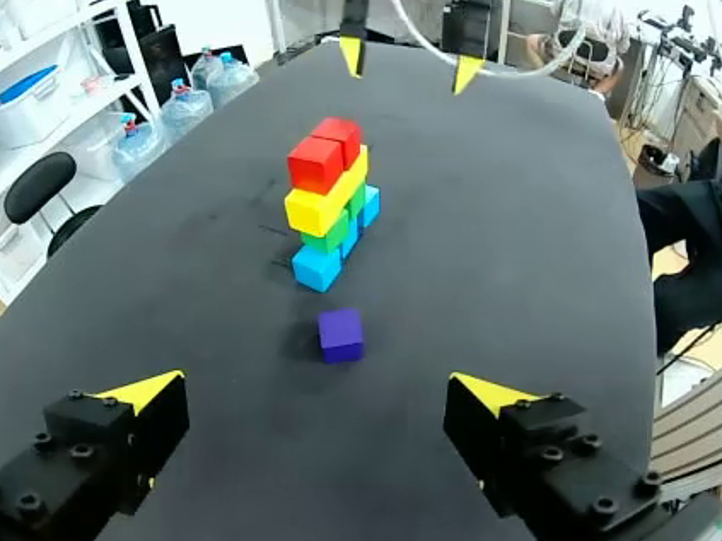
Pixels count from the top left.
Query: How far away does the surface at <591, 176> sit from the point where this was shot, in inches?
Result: 17 inches
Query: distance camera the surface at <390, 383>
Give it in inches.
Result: 10 inches
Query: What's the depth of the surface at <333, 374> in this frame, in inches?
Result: 11 inches
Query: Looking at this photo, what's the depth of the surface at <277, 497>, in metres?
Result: 0.21 metres
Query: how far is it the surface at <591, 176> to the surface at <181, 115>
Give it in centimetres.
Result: 160 centimetres
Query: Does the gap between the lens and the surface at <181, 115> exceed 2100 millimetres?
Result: No
